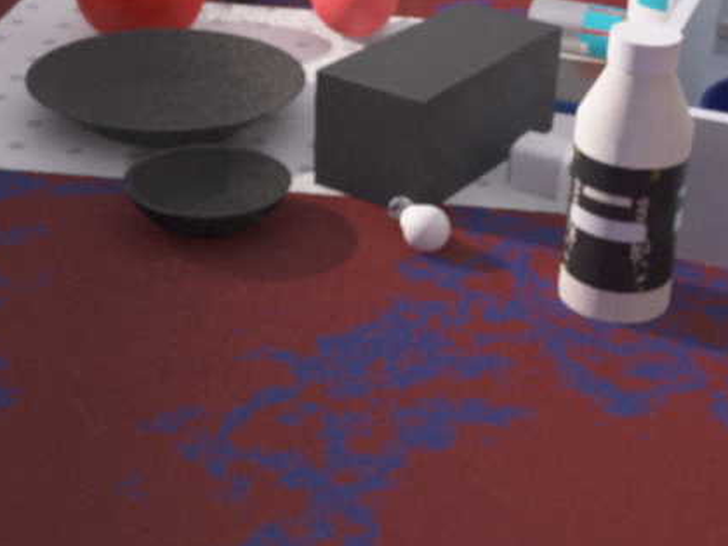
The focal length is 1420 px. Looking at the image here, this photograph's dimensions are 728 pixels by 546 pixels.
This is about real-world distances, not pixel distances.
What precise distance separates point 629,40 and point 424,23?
0.707 feet

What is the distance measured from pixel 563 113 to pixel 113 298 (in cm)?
32.0

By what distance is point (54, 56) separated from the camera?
824 mm

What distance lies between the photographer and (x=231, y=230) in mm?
671

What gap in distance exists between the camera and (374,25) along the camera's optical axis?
0.916m

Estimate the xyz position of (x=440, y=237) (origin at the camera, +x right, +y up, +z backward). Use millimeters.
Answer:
(36, 17, -672)

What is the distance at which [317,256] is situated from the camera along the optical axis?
0.675 m

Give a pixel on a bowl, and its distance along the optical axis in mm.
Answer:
[207,188], 721 mm

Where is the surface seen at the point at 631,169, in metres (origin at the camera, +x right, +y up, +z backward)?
(0.113, 0.043, -0.593)

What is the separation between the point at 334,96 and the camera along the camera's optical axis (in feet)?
2.330

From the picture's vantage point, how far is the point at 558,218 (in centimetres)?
71.7

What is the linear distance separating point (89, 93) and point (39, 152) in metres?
0.070

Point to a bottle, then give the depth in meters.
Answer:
(628, 179), 0.596 meters

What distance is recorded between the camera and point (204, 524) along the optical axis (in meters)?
0.506

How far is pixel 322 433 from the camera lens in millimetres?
553
